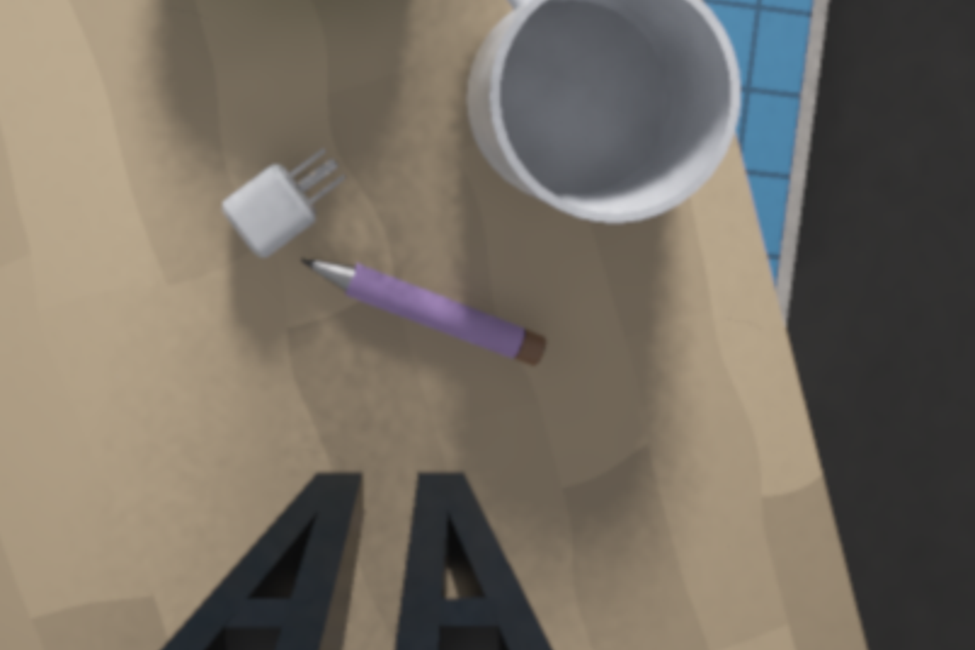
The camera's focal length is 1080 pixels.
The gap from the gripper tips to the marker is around 31.9 centimetres.
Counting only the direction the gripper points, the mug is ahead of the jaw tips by 33.6 centimetres.
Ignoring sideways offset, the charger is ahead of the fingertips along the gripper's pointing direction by 28.9 centimetres.
